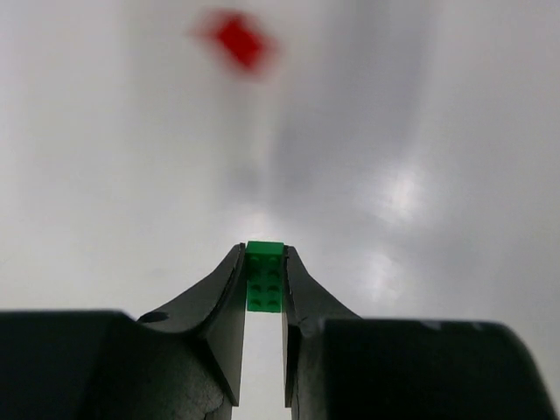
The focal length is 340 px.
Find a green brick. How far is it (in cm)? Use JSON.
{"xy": [265, 255], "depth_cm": 13.6}
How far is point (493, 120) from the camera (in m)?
0.201
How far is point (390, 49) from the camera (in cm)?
19.4
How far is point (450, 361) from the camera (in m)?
0.031
